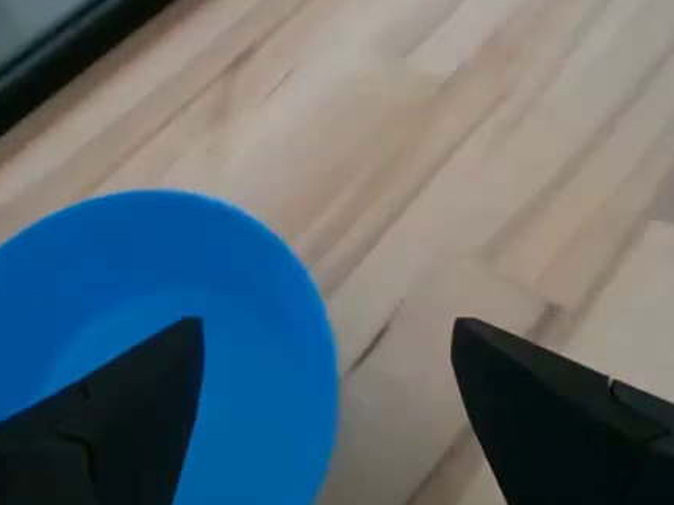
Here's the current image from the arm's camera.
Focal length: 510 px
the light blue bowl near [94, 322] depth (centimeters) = 17
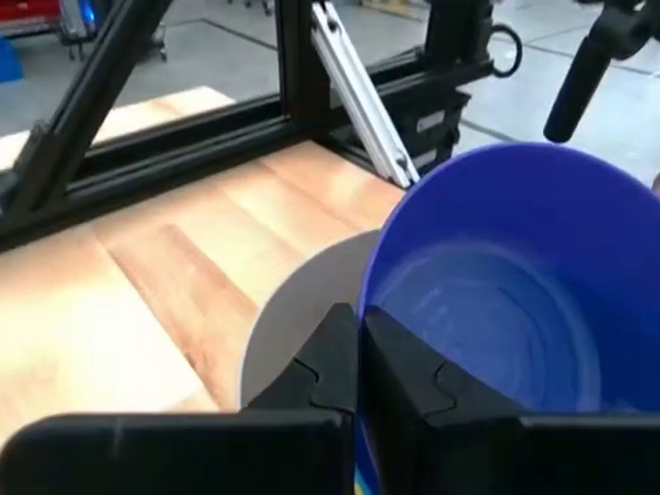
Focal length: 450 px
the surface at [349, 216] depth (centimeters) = 31
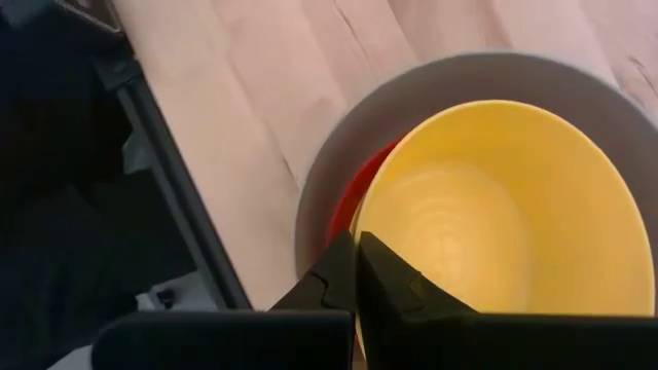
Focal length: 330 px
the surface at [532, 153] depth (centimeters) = 13
